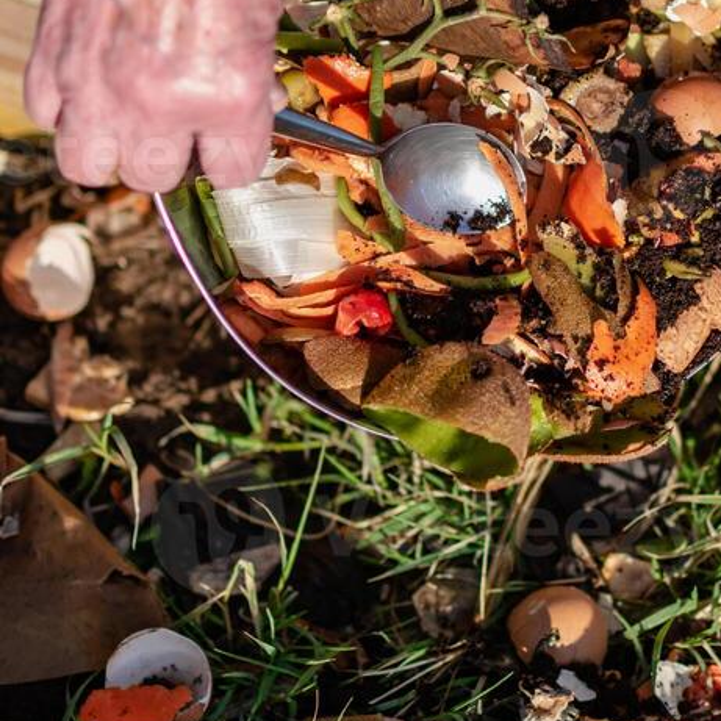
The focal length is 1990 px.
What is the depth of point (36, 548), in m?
0.79
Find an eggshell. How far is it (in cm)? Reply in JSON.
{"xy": [163, 668], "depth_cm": 77.3}
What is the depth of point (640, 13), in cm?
81.3
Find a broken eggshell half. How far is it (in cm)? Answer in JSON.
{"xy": [150, 687], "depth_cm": 76.3}
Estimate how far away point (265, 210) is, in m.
0.76
